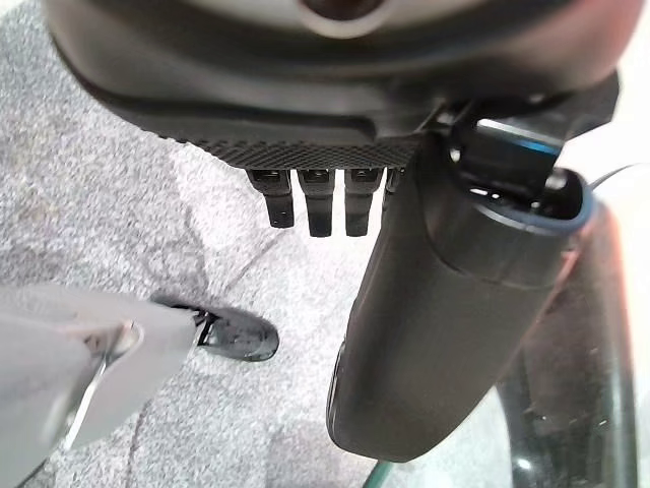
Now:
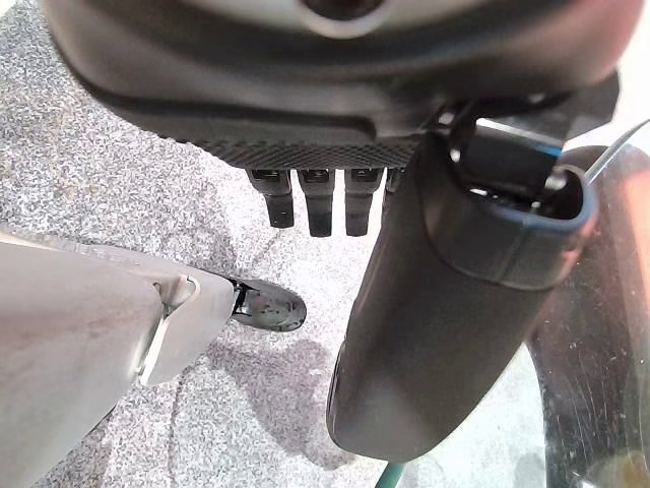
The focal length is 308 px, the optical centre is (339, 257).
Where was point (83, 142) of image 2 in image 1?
[54, 165]
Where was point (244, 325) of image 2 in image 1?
[212, 355]
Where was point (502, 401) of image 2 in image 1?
[478, 434]
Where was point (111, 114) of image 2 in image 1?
[85, 136]
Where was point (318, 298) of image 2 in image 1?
[292, 327]
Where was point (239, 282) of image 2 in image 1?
[207, 311]
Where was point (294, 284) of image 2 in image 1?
[267, 312]
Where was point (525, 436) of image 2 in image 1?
[502, 471]
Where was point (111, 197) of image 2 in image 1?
[79, 221]
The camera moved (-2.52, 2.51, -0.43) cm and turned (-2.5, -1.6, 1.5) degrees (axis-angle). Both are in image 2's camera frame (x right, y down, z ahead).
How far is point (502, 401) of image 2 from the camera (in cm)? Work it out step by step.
Match in image 1: (478, 434)
Lens distortion: small
Without the rotation = (478, 434) rotated by (2.5, 1.6, -1.5) degrees = (489, 415)
Disparity in y = 415 - 401 = 14 px
Pixels from centre = 415 - 257 = 158 px
Depth = (focal length * move down - pixels from centre * move ahead) / disparity = (308 * 2.51 - 158 * (-0.43)) / 14 = (773.08 - (-67.94)) / 14 = 841.02 / 14 = 60.1 cm
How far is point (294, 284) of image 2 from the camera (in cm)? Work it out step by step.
Match in image 1: (267, 312)
Lens distortion: small
Without the rotation = (267, 312) rotated by (2.5, 1.6, -1.5) degrees = (278, 300)
Disparity in x = 278 - 294 = -16 px
Pixels from centre = 278 - 339 = -61 px
Depth = (focal length * move right - pixels from centre * move ahead) / disparity = (308 * (-2.52) - (-61) * (-0.43)) / (-16) = (-776.16 - 26.23) / (-16) = -802.39 / (-16) = 50.1 cm
